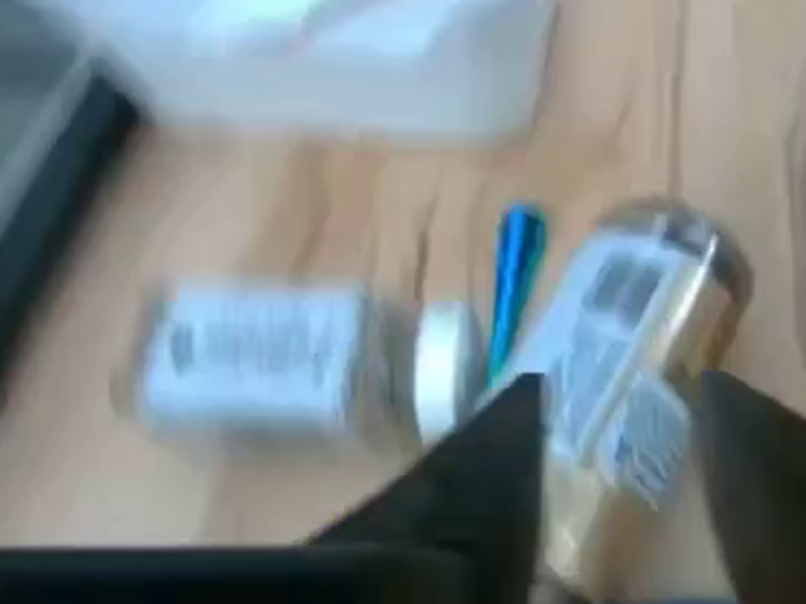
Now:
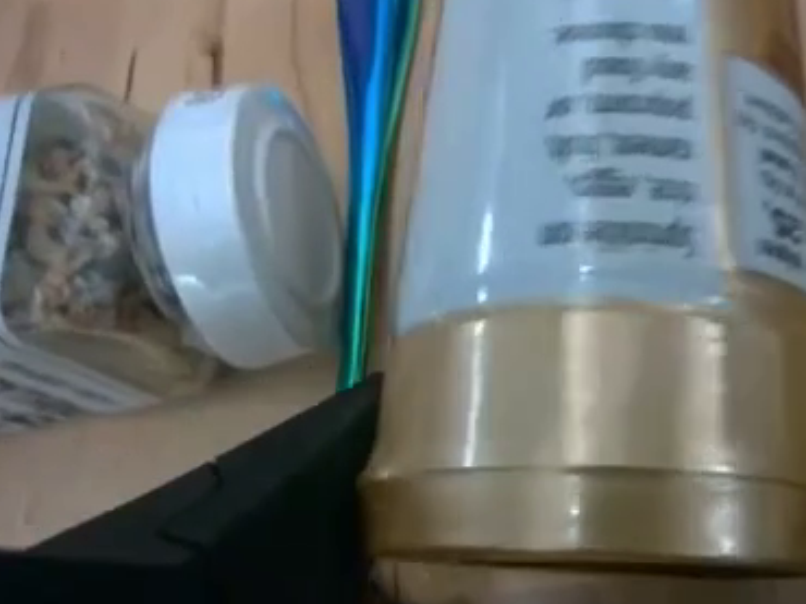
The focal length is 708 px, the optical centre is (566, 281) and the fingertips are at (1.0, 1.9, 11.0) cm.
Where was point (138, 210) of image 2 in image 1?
[404, 368]
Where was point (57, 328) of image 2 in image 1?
[358, 418]
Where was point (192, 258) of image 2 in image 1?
[429, 400]
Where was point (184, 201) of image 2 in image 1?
[430, 372]
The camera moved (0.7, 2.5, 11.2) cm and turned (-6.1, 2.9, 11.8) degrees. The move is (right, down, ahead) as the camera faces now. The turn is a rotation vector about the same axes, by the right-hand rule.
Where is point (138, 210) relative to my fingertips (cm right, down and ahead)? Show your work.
Same point in image 1: (404, 368)
Lens distortion: small
With the camera's turn undone = (404, 368) rotated by (6.1, -2.9, -11.8) degrees = (381, 328)
Parallax in x = 381 - 138 = 243 px
Pixels from centre = 381 - 566 = -185 px
Depth = (focal length * move right - pixels from centre * move ahead) / parallax = (708 * 0.7 - (-185) * 11.2) / 243 = (495.6 - (-2072)) / 243 = 2567.6 / 243 = 10.6 cm
Right of the camera = (x - centre x) * depth / focal length = (138 - 566) * 10.6 / 708 = -6.4 cm
Down from the camera = (y - centre y) * depth / focal length = (210 - 281) * 10.6 / 708 = -1.1 cm
From the fingertips = (right, down, depth) - fingertips = (-6.4, -1.1, 10.6) - (1.0, 1.9, 11.0) = (-7.4, -3.0, -0.4) cm
Would the fingertips close on that exact spot? no
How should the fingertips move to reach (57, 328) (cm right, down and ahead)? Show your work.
Same point in image 1: (358, 418)
Lens distortion: small
With the camera's turn undone = (358, 418) rotated by (6.1, -2.9, -11.8) degrees = (348, 386)
Parallax in x = 348 - 57 = 291 px
Pixels from centre = 348 - 566 = -218 px
Depth = (focal length * move right - pixels from centre * move ahead) / parallax = (708 * 0.7 - (-218) * 11.2) / 291 = (495.6 - (-2441.6)) / 291 = 2937.2 / 291 = 10.1 cm
Right of the camera = (x - centre x) * depth / focal length = (57 - 566) * 10.1 / 708 = -7.3 cm
Down from the camera = (y - centre y) * depth / focal length = (328 - 281) * 10.1 / 708 = 0.7 cm
From the fingertips = (right, down, depth) - fingertips = (-7.3, 0.7, 10.1) - (1.0, 1.9, 11.0) = (-8.3, -1.2, -0.9) cm
Would the fingertips close on that exact spot? no
